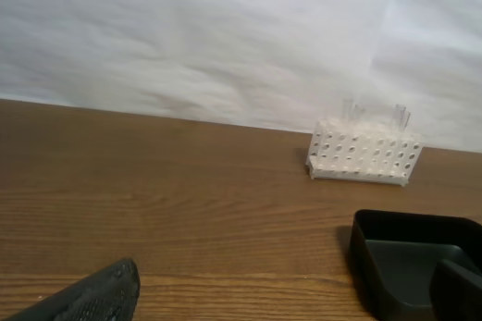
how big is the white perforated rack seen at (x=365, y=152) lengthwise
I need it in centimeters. Best guess, 18.6 centimeters.
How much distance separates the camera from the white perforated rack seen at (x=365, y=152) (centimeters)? 49.2 centimeters from the camera.
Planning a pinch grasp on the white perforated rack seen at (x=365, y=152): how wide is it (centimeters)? Roughly 9.9 centimeters.
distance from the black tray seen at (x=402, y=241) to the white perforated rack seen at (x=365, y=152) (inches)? approx 6.1 inches
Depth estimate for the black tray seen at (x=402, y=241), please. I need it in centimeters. The black tray seen at (x=402, y=241) sits about 40.9 centimeters away.
